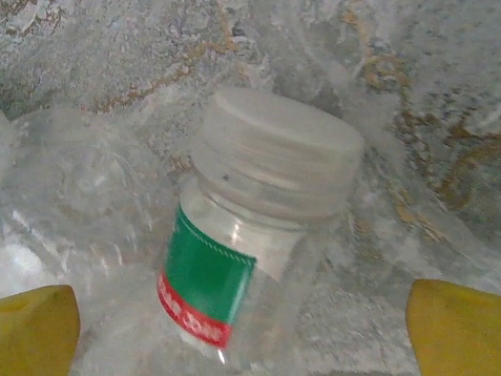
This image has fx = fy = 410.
Q: Which way should you move, and how far in each direction, so you point directly at the bottle located at (206, 331)? Reply in plain English.
A: I'd say 0.009 m left and 0.010 m down.
Q: Say the depth of the bottle located at (206, 331). Reply in plain English.
A: 0.099 m from the camera.
